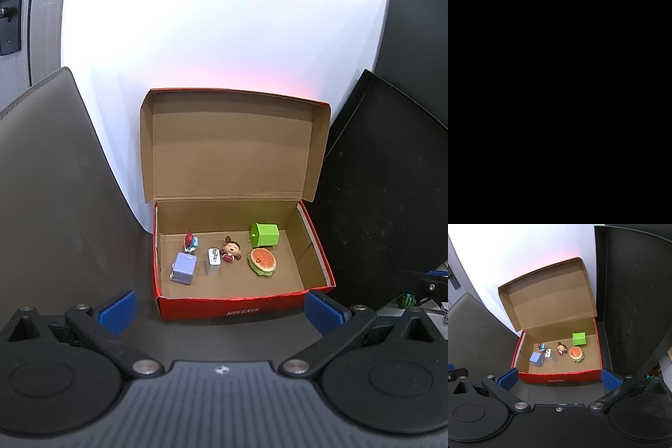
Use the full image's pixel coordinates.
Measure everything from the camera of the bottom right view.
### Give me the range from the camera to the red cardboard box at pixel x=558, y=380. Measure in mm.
Roughly 401 millimetres.

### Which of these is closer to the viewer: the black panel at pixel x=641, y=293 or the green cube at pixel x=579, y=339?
The black panel.

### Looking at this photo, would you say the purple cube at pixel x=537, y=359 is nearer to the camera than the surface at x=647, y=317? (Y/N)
N.

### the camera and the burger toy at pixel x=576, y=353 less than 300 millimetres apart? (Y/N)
N.

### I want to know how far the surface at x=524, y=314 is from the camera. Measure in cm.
Roughly 49.3 centimetres.

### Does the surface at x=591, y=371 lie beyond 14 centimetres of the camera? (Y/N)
Y.

